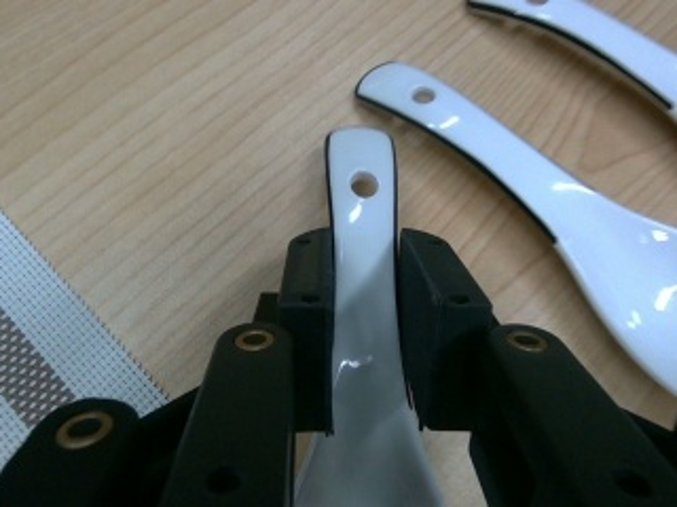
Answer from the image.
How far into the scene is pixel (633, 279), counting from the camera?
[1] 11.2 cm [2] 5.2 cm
1
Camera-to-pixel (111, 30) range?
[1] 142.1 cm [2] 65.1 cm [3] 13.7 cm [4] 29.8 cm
3
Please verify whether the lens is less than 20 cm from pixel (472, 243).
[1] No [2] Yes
2
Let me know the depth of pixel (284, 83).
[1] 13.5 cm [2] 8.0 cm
1
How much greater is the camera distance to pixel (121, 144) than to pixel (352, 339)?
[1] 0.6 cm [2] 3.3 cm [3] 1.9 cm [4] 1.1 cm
2
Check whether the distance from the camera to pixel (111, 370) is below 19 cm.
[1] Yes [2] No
1
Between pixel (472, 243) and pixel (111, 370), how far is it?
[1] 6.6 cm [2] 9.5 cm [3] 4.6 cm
2
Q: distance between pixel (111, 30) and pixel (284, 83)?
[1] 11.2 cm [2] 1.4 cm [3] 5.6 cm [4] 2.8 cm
3
